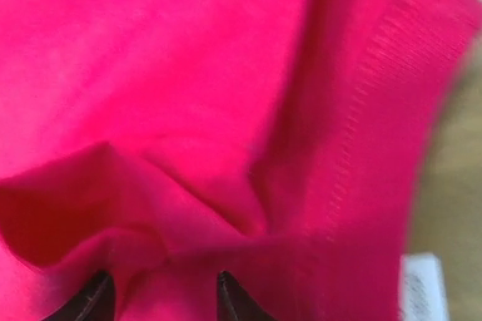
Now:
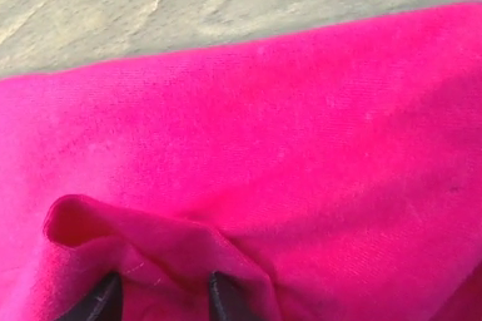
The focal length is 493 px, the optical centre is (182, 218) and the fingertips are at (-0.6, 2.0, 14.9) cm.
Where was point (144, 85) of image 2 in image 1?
out of view
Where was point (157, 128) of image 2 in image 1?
[31, 29]
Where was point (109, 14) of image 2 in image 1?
out of view
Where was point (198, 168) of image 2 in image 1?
[76, 57]
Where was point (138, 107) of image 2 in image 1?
[9, 11]
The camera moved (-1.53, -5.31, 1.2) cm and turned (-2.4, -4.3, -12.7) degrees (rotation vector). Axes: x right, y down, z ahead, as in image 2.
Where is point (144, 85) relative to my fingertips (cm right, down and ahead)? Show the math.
In image 1: out of view, so can't triangulate
Depth ≈ 15.8 cm
Right of the camera = (x - centre x) * depth / focal length = (144 - 182) * 15.8 / 493 = -1.2 cm
Down from the camera = (y - centre y) * depth / focal length = (85 - 218) * 15.8 / 493 = -4.3 cm
Offset = (right, down, depth) - fingertips = (-1.2, -4.3, 15.8) - (-0.6, 2.0, 14.9) = (-0.6, -6.3, 0.9) cm
Between the fingers? no
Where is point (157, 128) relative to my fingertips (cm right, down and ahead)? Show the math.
In image 1: (31, 29)
Lens distortion: small
Without the rotation = (31, 29) rotated by (2.4, 4.3, 12.7) degrees = (115, -16)
Parallax in y = -16 - 128 = -144 px
Pixels from centre = -16 - 218 = -234 px
Depth = (focal length * move down - pixels from centre * move ahead) / parallax = (493 * (-5.31) - (-234) * 1.2) / (-144) = (-2617.83 - (-280.8)) / (-144) = -2337.03 / (-144) = 16.2 cm
Right of the camera = (x - centre x) * depth / focal length = (157 - 182) * 16.2 / 493 = -0.8 cm
Down from the camera = (y - centre y) * depth / focal length = (128 - 218) * 16.2 / 493 = -3.0 cm
Offset = (right, down, depth) - fingertips = (-0.8, -3.0, 16.2) - (-0.6, 2.0, 14.9) = (-0.2, -5.0, 1.3) cm
Between the fingers? no
